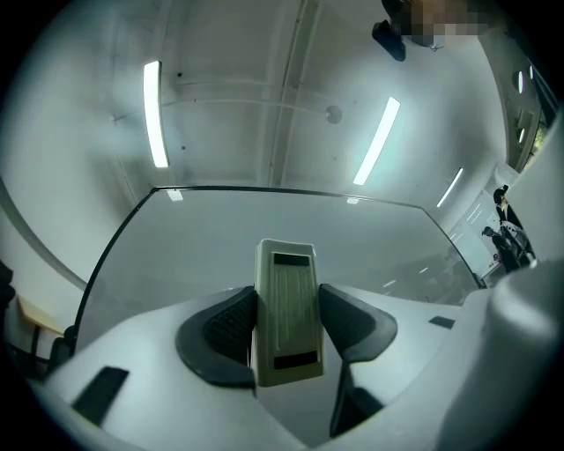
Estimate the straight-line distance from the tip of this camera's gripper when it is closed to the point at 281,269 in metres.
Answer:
0.017

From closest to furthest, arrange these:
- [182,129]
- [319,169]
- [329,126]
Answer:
[182,129]
[329,126]
[319,169]

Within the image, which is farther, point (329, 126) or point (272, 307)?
point (329, 126)

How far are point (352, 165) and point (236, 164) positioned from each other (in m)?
2.262

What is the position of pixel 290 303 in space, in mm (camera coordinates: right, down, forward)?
(6, 68, 104)

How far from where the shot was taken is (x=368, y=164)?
5.114 ft

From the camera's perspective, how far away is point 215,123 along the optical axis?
5.051ft

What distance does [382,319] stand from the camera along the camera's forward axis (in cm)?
5.2

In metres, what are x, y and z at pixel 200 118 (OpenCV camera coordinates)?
(-1.191, -1.511, 1.420)

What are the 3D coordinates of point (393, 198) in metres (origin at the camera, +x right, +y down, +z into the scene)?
(3.222, -0.739, 3.225)

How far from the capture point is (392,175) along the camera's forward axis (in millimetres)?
2655

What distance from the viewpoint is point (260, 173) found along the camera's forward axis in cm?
214.6

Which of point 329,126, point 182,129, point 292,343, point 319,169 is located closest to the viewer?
point 292,343

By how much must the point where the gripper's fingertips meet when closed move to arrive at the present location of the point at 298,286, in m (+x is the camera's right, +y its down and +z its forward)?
(0.005, 0.002, 0.000)

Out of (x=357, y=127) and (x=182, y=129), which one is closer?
(x=182, y=129)

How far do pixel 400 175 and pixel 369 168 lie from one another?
6.909 feet

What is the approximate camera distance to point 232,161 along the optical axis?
203.5 centimetres

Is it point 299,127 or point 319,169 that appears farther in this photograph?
point 319,169

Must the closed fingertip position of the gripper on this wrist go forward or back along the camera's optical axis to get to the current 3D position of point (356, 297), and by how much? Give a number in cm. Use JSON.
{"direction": "back", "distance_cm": 3.1}

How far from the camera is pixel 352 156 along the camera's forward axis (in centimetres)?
228.3

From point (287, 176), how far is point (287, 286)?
249.2 cm

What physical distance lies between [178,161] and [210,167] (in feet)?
1.835

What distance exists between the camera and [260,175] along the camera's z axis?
2.166m

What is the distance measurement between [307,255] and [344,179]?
9.883 feet

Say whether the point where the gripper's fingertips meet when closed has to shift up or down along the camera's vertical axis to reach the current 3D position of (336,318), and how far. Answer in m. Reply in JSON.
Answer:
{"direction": "down", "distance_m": 0.021}

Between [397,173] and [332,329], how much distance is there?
13.071ft

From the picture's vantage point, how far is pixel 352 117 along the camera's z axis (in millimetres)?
1723
